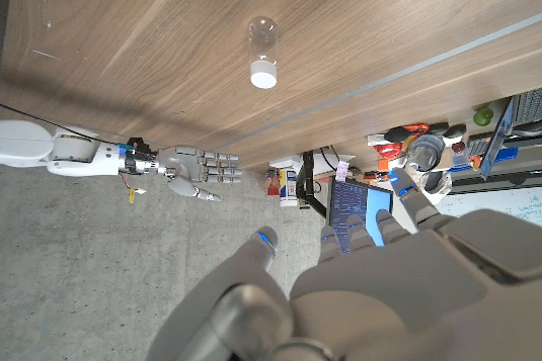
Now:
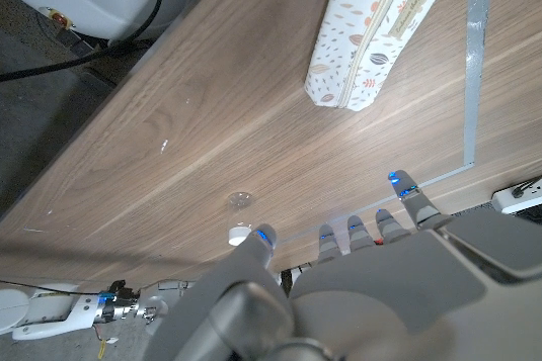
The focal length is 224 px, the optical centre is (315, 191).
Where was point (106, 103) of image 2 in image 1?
out of view
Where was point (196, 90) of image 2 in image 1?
out of view
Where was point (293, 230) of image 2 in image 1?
[320, 94]
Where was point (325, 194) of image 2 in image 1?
[367, 36]
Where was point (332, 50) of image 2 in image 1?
out of view
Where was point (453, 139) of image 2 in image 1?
out of view
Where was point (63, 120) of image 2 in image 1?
out of view
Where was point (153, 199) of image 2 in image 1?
[160, 17]
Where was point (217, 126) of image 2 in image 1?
out of view
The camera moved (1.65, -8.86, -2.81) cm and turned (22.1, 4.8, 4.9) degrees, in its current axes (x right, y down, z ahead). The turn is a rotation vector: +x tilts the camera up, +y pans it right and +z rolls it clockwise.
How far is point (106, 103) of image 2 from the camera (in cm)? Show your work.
Same point in image 1: out of view, so can't triangulate
Estimated depth ≈ 24.2 cm
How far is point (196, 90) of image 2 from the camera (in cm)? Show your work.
Same point in image 1: out of view, so can't triangulate
Estimated depth ≈ 23.9 cm
